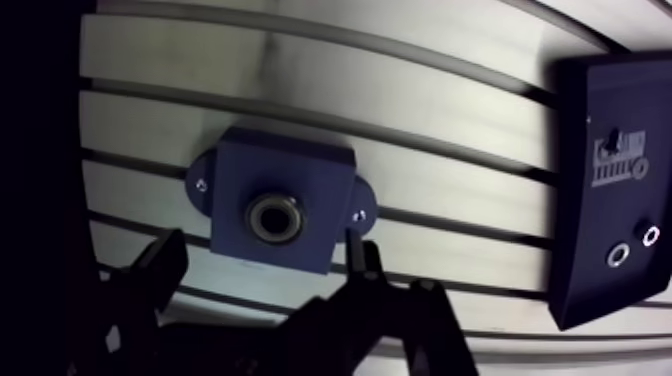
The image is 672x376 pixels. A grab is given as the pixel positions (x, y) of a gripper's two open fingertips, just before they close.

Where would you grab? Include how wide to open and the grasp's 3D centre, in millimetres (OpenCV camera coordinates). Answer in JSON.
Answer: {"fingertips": [[208, 184], [354, 212]], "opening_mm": 90, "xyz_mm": [-31, 0, 228]}

